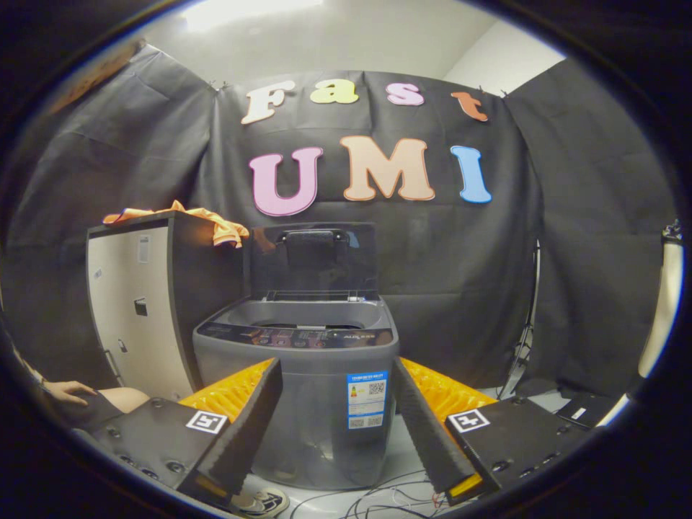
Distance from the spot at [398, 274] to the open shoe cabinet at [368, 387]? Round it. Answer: I can't spot any open shoe cabinet.
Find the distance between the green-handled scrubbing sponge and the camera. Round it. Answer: I can't answer that: there isn't a green-handled scrubbing sponge in the photo.
How far does the spot at [314, 300] lie from the point of view of this shot? Round it. Answer: 60 cm
distance from camera to the spot at [313, 100]? Round it. Answer: 81 cm
